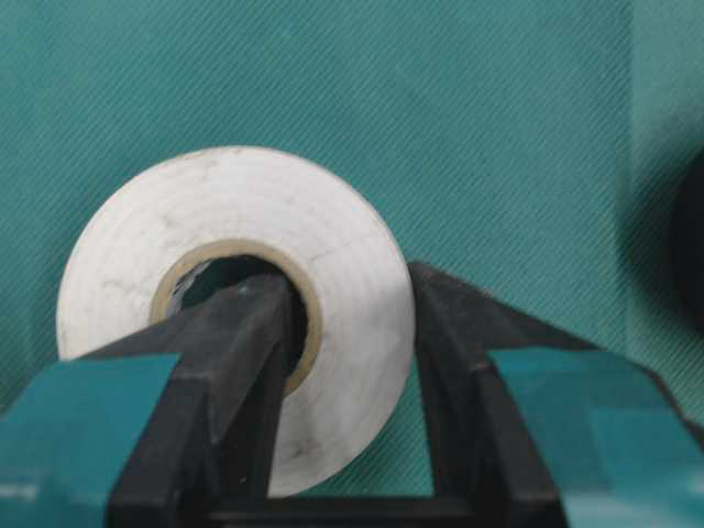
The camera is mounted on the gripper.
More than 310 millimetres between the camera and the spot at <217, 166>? no
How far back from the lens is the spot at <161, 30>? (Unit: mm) 153 millimetres
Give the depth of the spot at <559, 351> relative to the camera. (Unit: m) 0.090 metres
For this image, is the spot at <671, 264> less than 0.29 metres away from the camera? yes
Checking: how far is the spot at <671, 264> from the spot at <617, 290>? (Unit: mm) 14 millimetres
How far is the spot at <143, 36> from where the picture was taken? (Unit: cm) 15.3 centimetres
